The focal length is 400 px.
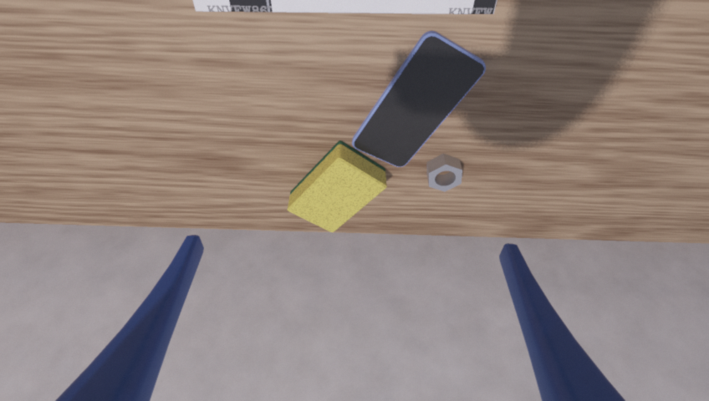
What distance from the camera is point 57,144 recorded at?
46.3cm

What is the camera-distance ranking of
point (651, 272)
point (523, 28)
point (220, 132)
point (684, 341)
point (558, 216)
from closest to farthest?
point (523, 28) → point (220, 132) → point (558, 216) → point (684, 341) → point (651, 272)

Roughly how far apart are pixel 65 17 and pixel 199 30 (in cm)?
11.9

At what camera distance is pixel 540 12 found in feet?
1.152

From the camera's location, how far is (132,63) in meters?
0.390

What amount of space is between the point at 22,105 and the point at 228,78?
0.232m

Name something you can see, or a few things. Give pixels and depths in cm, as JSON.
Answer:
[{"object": "sponge", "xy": [337, 187], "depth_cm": 46.2}, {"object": "phone", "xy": [418, 98], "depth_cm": 40.6}, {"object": "nut", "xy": [445, 179], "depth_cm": 48.6}]

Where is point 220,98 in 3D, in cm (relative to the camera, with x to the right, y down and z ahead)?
(-14.2, -10.7, 41.7)

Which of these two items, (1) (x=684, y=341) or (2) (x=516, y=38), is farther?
(1) (x=684, y=341)

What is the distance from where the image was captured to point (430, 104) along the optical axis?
16.18 inches

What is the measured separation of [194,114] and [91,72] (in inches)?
4.01

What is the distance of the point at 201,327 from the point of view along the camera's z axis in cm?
59.0

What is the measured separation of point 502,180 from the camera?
49.9cm

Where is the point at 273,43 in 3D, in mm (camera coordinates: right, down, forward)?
(-76, -148, 374)

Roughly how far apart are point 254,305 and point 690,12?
0.622m

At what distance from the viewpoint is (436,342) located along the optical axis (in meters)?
0.587

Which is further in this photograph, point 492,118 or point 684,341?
point 684,341

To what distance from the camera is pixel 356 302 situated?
2.060ft
